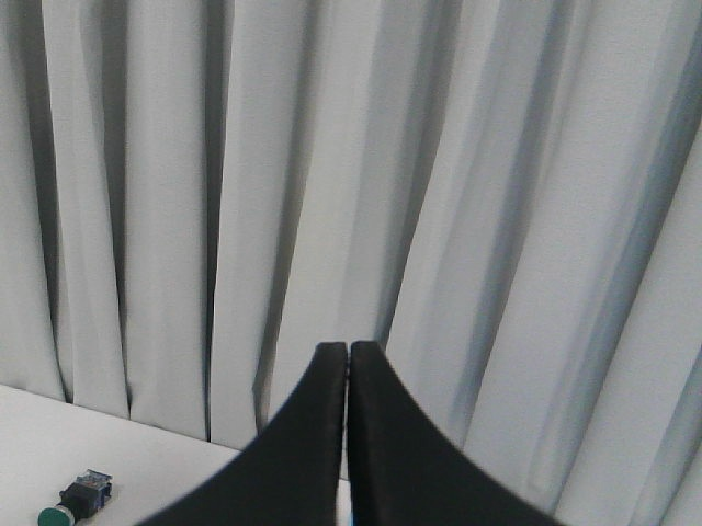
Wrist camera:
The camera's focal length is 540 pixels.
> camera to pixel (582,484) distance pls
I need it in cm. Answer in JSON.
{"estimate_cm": 63.2}
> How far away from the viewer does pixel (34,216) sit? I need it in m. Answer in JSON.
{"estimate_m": 0.686}
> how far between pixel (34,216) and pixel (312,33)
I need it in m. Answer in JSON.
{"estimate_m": 0.420}
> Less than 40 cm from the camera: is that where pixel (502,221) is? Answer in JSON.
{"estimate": false}
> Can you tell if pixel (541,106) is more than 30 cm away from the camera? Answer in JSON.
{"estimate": true}
